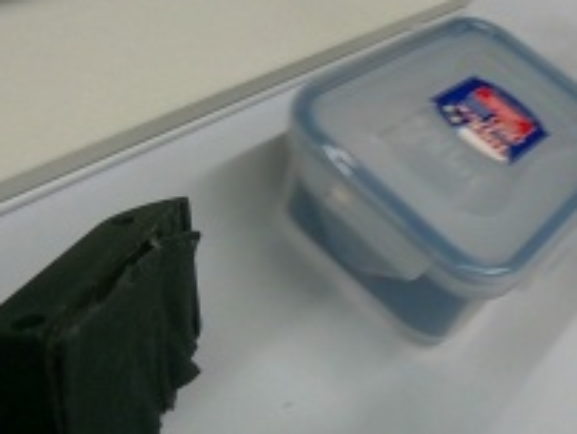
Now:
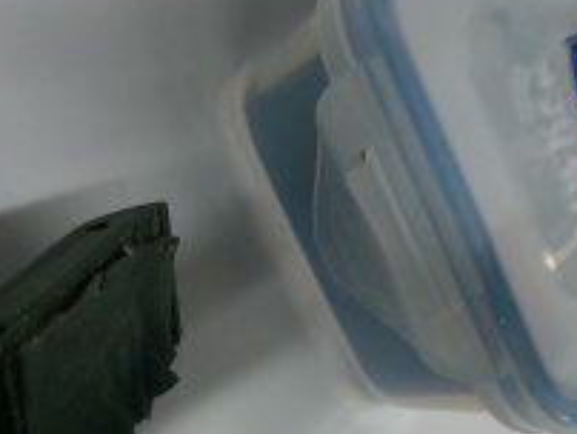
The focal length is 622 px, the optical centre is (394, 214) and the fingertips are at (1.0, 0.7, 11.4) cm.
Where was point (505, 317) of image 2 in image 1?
[427, 234]
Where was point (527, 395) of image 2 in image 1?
[457, 268]
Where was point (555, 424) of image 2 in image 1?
[485, 278]
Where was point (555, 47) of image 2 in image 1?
[424, 104]
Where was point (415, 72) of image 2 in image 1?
[339, 145]
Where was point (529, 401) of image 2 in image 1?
[462, 272]
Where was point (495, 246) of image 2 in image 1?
[410, 204]
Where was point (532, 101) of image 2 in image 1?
[415, 134]
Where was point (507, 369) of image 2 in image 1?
[437, 258]
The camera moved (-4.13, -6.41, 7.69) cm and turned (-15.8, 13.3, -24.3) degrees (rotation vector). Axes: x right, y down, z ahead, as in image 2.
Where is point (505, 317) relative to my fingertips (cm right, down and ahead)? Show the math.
Same point in image 1: (427, 234)
Lens distortion: small
Corrected for the turn = (427, 234) rotated by (15.8, -13.3, 24.3) degrees = (309, 44)
Shift in y = 44 − 317 = -273 px
Pixels from centre = 44 − 214 = -170 px
Depth = (focal length × move down − pixels from centre × move ahead) / shift = (622 × (-6.41) − (-170) × 7.69) / (-273) = (-3987.02 − (-1307.3)) / (-273) = -2679.72 / (-273) = 9.8 cm
Right of the camera = (x − centre x) × depth / focal length = (505 − 394) × 9.8 / 622 = 1.7 cm
Down from the camera = (y − centre y) × depth / focal length = (317 − 214) × 9.8 / 622 = 1.6 cm
Offset = (right, down, depth) − fingertips = (1.7, 1.6, 9.8) − (1.0, 0.7, 11.4) = (0.7, 0.9, -1.6) cm
Between the fingers? yes
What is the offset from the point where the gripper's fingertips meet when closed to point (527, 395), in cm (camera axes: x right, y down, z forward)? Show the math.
Same point in image 1: (457, 268)
Lens distortion: small
Corrected for the turn = (457, 268) rotated by (15.8, -13.3, 24.3) degrees = (324, 90)
Shift in y = 90 − 395 = -305 px
Pixels from centre = 90 − 214 = -124 px
Depth = (focal length × move down − pixels from centre × move ahead) / shift = (622 × (-6.41) − (-124) × 7.69) / (-305) = (-3987.02 − (-953.56)) / (-305) = -3033.46 / (-305) = 9.9 cm
Right of the camera = (x − centre x) × depth / focal length = (527 − 394) × 9.9 / 622 = 2.1 cm
Down from the camera = (y − centre y) × depth / focal length = (395 − 214) × 9.9 / 622 = 2.9 cm
Offset = (right, down, depth) − fingertips = (2.1, 2.9, 9.9) − (1.0, 0.7, 11.4) = (1.1, 2.2, -1.5) cm
Between the fingers? maybe
